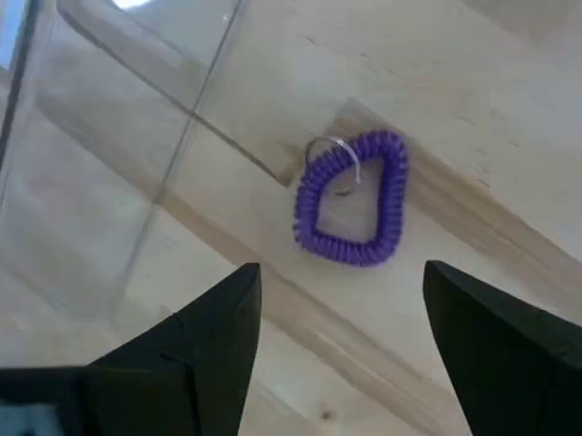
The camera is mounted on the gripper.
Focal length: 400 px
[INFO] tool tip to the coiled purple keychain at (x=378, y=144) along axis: 4.4 centimetres
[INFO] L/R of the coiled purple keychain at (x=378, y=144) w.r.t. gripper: Right
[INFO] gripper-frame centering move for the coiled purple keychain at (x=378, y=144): Right: 1.3 centimetres, up: 3.1 centimetres
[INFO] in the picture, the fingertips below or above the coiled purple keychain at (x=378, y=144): Below
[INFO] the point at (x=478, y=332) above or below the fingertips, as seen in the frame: Below
